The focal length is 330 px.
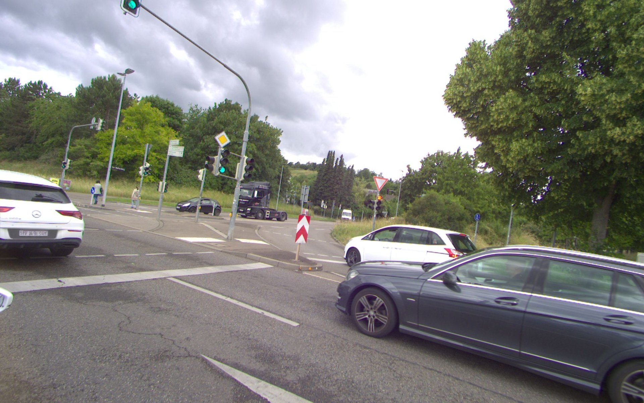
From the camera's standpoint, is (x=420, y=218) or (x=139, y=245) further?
(x=420, y=218)

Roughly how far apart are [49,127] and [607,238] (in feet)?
220

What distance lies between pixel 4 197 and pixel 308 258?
6.98 meters

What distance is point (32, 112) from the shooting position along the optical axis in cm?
4867

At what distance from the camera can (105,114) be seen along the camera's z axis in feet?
162

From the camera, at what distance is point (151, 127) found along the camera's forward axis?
48384mm

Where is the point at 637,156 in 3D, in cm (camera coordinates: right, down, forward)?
(704, -117, 743)

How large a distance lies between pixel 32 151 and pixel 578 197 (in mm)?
72610

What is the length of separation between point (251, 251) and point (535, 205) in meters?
9.84

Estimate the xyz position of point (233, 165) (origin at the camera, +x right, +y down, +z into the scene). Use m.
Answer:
(-14.99, -7.18, 55.06)

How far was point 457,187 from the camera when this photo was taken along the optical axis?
32.6 m

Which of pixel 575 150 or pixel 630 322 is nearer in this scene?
pixel 630 322

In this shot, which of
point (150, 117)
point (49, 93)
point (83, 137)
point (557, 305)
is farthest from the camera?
point (49, 93)

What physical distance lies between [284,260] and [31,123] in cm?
6135

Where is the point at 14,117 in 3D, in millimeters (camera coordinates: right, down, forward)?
(-49792, -14407, 53399)

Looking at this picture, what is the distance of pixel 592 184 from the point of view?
975 cm

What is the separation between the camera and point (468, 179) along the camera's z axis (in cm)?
3418

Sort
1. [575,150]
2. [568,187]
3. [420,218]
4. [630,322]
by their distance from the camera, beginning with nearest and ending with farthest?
[630,322] < [575,150] < [568,187] < [420,218]

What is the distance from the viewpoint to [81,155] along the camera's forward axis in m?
43.8

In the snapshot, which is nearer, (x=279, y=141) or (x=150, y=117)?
(x=150, y=117)

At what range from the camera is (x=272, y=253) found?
9.79m

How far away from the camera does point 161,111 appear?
2285 inches

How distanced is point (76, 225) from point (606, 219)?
13.7 meters
